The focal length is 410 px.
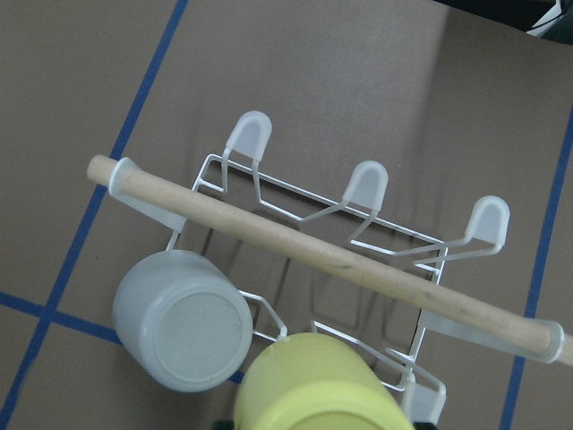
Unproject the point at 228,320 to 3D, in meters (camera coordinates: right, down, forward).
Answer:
(-0.030, 0.054, 0.209)

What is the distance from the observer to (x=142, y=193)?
0.198 meters

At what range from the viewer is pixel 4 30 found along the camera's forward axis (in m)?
0.387

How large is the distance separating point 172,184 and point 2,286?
24.9 centimetres

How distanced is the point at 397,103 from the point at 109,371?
351mm

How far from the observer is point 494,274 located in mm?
376

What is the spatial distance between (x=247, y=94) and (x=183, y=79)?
0.204 ft

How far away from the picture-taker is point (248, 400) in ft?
0.498

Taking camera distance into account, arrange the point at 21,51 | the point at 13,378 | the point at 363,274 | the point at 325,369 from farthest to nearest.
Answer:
the point at 21,51, the point at 13,378, the point at 363,274, the point at 325,369

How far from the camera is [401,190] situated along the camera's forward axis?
0.384 m

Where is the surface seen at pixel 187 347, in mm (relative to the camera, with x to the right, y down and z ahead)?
(-48, 65, 201)

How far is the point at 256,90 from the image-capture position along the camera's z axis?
0.393m

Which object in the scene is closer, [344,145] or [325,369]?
[325,369]

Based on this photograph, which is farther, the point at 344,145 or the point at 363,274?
the point at 344,145

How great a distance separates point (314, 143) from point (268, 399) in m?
0.282

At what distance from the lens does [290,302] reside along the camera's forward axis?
36.0 cm

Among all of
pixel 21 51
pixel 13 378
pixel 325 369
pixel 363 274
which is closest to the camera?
pixel 325 369

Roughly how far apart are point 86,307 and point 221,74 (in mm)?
241

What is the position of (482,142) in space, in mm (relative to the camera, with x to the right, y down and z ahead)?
(187, -68, 397)

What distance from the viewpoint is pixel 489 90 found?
407mm

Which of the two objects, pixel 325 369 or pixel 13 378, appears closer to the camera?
pixel 325 369

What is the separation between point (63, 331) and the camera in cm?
34.6
